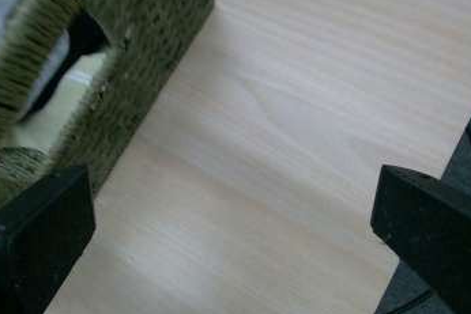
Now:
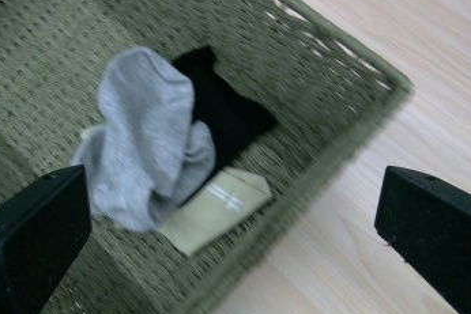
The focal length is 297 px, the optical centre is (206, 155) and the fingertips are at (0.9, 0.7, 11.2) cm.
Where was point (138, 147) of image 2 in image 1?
out of view
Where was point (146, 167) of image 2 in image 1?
out of view
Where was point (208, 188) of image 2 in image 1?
[68, 75]
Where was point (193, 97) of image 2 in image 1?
out of view
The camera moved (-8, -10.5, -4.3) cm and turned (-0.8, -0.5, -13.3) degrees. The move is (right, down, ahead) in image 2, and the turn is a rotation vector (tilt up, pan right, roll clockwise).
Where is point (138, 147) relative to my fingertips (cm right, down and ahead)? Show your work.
Same point in image 1: out of view, so can't triangulate
Estimated depth ≈ 20.2 cm
Right of the camera = (x − centre x) × depth / focal length = (138 − 206) × 20.2 / 297 = -4.6 cm
Down from the camera = (y − centre y) × depth / focal length = (147 − 155) × 20.2 / 297 = -0.5 cm
From the fingertips = (right, down, depth) − fingertips = (-4.6, -0.5, 20.2) − (0.9, 0.7, 11.2) = (-5.5, -1.2, 9.0) cm
Between the fingers? no
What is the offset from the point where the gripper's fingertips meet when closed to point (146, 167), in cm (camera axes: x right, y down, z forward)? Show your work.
Same point in image 1: out of view, so can't triangulate
Estimated depth ≈ 20.0 cm
Right of the camera = (x − centre x) × depth / focal length = (146 − 206) × 20.0 / 297 = -4.0 cm
Down from the camera = (y − centre y) × depth / focal length = (167 − 155) × 20.0 / 297 = 0.8 cm
From the fingertips = (right, down, depth) − fingertips = (-4.0, 0.8, 20.0) − (0.9, 0.7, 11.2) = (-4.9, 0.1, 8.8) cm
Between the fingers? no
